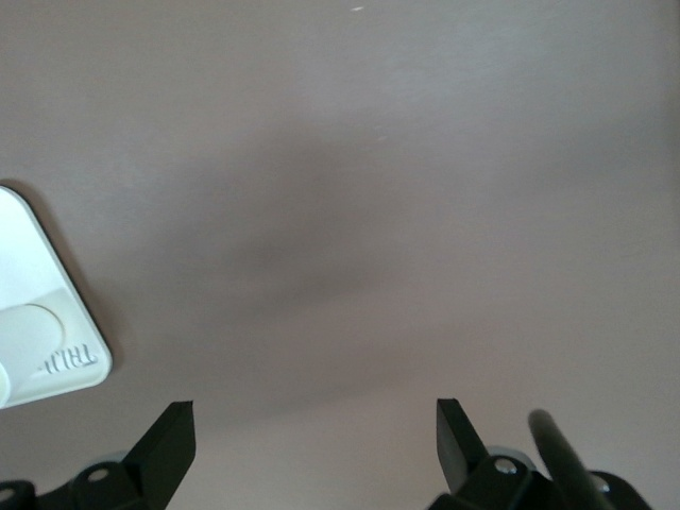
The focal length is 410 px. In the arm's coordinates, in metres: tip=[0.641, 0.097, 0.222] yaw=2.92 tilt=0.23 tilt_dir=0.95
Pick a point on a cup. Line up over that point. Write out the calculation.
Cup: at (27, 335)
Spot straight below the gripper: (349, 243)
Gap right in the picture: about -0.332 m
Gap up in the picture: about -0.099 m
Picture right, in the arm's axes = (cos(yaw), sin(yaw)) = (cos(2.92), sin(2.92)) = (-0.976, 0.220)
Picture up, in the arm's axes = (-sin(yaw), cos(yaw)) = (-0.220, -0.976)
Move = gap right * picture right + gap up * picture up = -0.332 * (-0.976, 0.220) + (-0.099) * (-0.220, -0.976) = (0.346, 0.024) m
New position = tip + move = (0.641, 0.097) + (0.346, 0.024) = (0.987, 0.121) m
Length of the move = sqrt(0.346^2 + 0.024^2) = 0.347 m
Lined up to begin with (within 0.02 m)? 0.347 >= 0.02, so no
